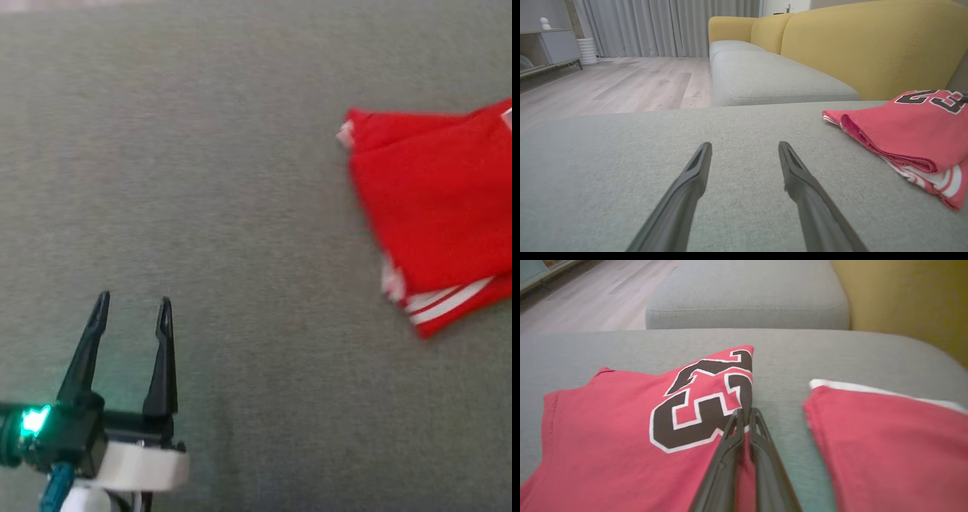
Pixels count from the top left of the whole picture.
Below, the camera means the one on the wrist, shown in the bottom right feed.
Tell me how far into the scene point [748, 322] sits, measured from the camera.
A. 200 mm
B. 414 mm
B
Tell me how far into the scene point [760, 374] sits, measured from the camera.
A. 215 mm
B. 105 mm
A
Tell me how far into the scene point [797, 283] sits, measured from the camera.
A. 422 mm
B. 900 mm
A
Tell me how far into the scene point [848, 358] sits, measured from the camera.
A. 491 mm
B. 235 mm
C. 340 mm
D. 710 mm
B
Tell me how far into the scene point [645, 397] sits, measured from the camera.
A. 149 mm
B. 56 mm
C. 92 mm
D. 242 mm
A
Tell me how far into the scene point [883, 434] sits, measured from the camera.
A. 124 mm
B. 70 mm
A
